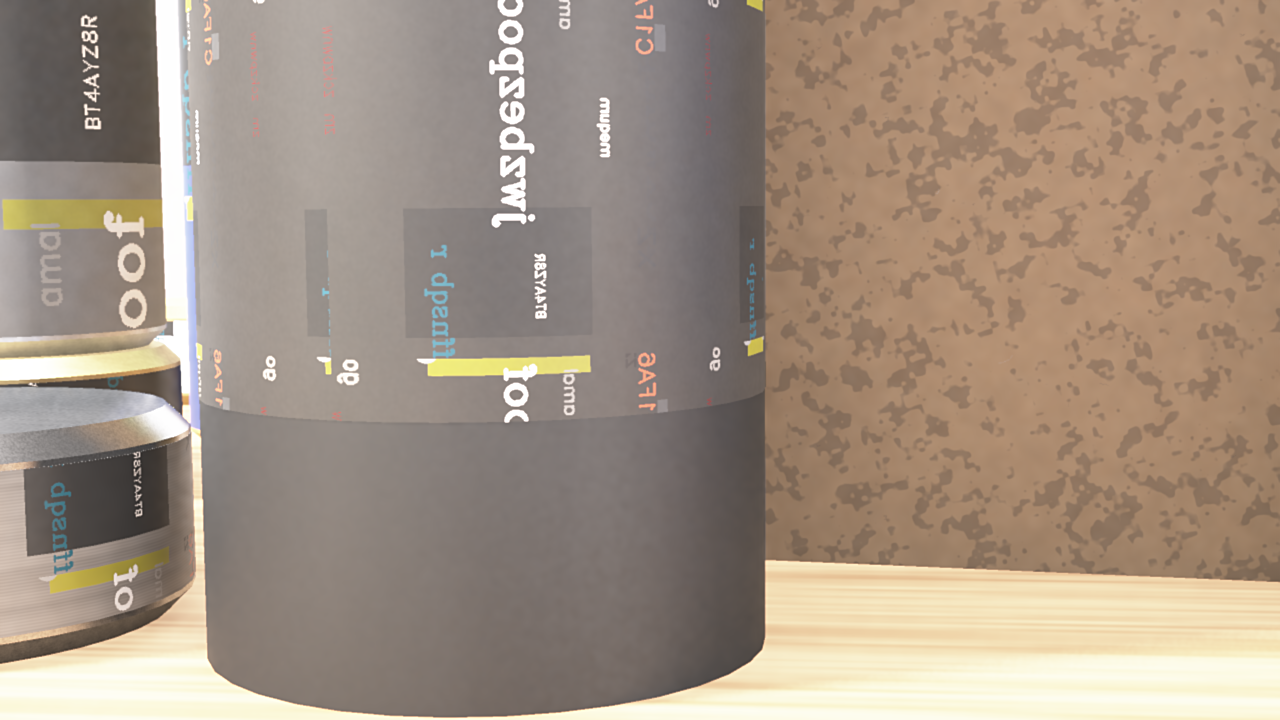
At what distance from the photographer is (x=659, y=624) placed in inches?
9.31

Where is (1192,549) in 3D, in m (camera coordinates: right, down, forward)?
(0.101, 0.035, 0.309)

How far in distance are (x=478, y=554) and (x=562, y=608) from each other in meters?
0.014

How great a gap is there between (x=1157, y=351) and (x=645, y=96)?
127mm

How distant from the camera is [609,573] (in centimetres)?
23.1

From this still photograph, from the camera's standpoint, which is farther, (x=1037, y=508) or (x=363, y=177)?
(x=1037, y=508)

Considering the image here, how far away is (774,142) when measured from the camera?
0.321 m

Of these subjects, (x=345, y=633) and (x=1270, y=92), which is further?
(x=1270, y=92)

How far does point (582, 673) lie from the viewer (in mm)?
231

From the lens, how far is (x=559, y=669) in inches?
9.05

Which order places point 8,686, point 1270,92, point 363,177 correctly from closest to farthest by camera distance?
point 363,177 < point 8,686 < point 1270,92

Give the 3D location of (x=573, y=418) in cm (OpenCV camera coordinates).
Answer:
(-0.9, 0.8, 22.8)

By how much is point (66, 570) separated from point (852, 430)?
0.144m

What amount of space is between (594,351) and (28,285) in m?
0.206

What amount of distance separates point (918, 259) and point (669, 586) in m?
0.106

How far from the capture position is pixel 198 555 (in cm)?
33.8

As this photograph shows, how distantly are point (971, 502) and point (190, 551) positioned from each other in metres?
0.142

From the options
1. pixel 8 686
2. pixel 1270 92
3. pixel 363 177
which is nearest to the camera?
pixel 363 177

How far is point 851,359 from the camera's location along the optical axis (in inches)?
12.65

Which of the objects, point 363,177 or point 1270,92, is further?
point 1270,92

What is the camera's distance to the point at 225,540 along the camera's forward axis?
0.802 ft

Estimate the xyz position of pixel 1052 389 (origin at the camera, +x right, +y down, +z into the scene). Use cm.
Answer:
(7.6, 0.5, 31.3)

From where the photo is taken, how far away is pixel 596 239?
0.744ft
